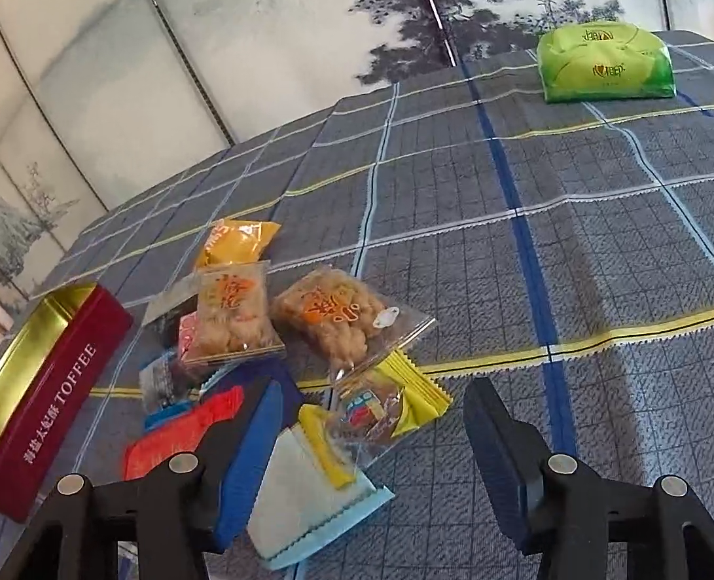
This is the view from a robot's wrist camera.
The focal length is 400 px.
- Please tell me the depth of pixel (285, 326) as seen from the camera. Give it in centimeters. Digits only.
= 23.0
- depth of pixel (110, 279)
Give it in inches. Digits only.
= 17.9
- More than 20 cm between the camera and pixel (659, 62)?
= yes
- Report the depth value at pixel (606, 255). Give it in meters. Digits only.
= 0.182
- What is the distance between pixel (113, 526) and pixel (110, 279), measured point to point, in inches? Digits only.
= 18.9
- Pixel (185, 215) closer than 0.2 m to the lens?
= no
